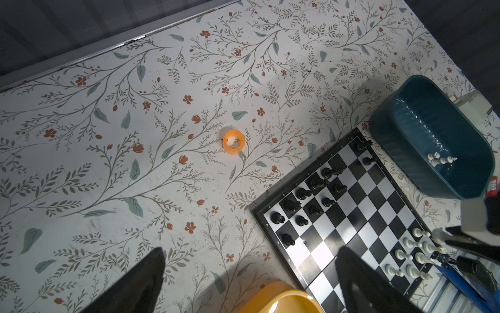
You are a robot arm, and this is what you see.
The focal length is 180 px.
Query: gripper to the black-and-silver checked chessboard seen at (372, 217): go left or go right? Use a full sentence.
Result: Relative to the end effector, the black-and-silver checked chessboard seen at (372, 217) falls on the right.
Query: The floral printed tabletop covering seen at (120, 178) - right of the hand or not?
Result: Nope.
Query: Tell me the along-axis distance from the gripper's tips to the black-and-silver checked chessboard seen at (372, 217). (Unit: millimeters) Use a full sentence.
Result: Measured along the approach axis, the fingertips are short of the black-and-silver checked chessboard seen at (372, 217) by 186 millimeters.
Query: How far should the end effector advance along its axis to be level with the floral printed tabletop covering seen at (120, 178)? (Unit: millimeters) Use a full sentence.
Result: The forward offset of the floral printed tabletop covering seen at (120, 178) from the gripper's fingertips along the tool axis is 176 millimeters.
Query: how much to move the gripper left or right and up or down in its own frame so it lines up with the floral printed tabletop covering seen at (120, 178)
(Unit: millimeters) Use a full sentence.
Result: To line the gripper up with the floral printed tabletop covering seen at (120, 178) in its own frame, it should move 203 millimeters left and 67 millimeters down.
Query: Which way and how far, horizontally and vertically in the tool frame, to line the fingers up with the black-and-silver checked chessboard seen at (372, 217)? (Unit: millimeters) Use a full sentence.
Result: In gripper coordinates, pointing the fingers straight at the black-and-silver checked chessboard seen at (372, 217) calls for a shift of 236 millimeters right and 160 millimeters down.
